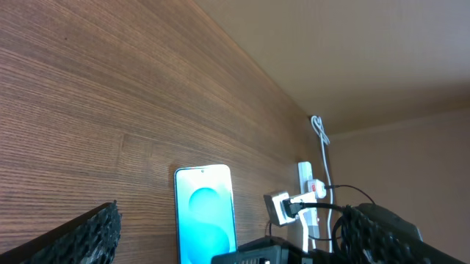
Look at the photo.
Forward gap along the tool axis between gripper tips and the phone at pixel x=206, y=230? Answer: About 0.148 m along the axis.
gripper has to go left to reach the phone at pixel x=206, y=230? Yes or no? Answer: Yes
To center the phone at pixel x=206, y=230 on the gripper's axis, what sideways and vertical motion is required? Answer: You'd move 0.037 m left and 0.175 m down.
